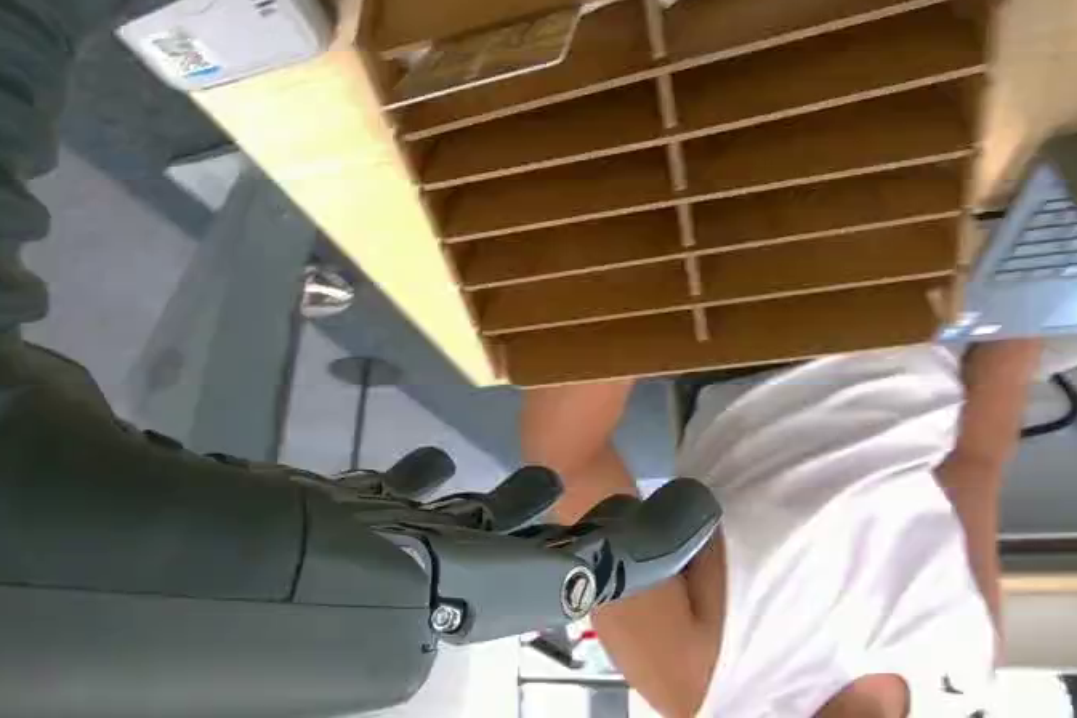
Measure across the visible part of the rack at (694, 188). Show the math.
Physical span ~ 21.7 cm
Edge pixels: (411, 167), (970, 167)
Span in pixels = 970 - 411 = 559 px
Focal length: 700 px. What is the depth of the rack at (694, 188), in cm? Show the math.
Distance = focal length * physical span / span in pixels = 700 * 21.7 / 559 = 27.2 cm
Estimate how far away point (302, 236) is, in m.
1.587
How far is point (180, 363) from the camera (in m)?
1.323
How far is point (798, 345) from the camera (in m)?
0.311
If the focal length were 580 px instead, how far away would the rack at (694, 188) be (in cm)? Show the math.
Distance = focal length * physical span / span in pixels = 580 * 21.7 / 559 = 22.5 cm
